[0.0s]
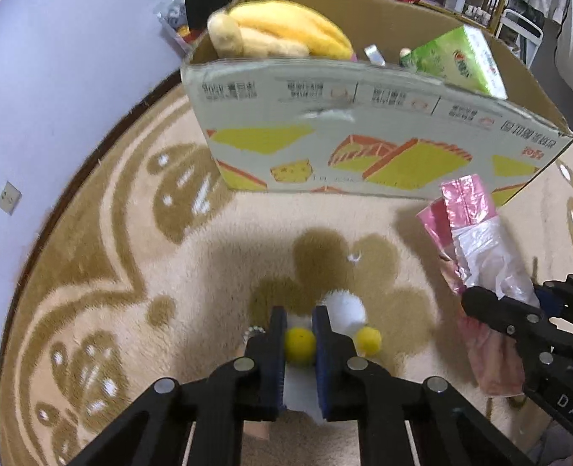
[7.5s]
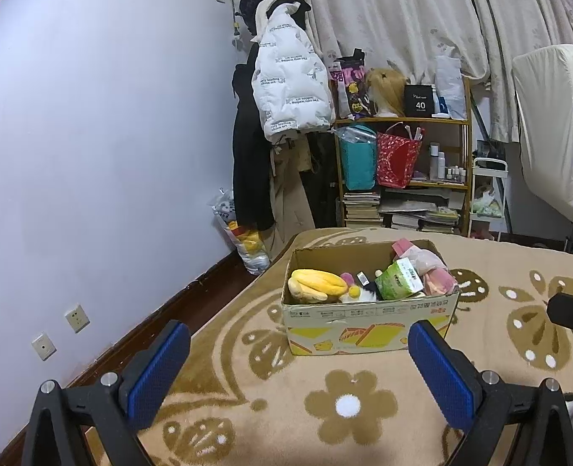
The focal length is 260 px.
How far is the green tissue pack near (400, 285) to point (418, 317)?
The straight-line distance between the green tissue pack near (400, 285) and point (418, 317) is 5.4 centimeters.
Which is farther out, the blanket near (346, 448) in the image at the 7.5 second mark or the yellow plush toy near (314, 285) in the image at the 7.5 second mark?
Between the blanket near (346, 448) in the image at the 7.5 second mark and the yellow plush toy near (314, 285) in the image at the 7.5 second mark, the object deeper in the scene is the yellow plush toy.
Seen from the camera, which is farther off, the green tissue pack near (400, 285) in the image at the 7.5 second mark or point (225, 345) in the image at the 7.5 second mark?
Depth comparison of the green tissue pack near (400, 285) in the image at the 7.5 second mark and point (225, 345) in the image at the 7.5 second mark: the farther is point (225, 345) in the image at the 7.5 second mark.
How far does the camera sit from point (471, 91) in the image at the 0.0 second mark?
Along the camera's viewing axis, point (471, 91) in the image at the 0.0 second mark is 8.4 centimeters out.
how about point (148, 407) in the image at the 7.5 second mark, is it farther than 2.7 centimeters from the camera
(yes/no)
yes
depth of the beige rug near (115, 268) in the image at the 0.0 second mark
Measured from the camera, the beige rug near (115, 268) in the image at the 0.0 second mark is 18.2 centimeters away.
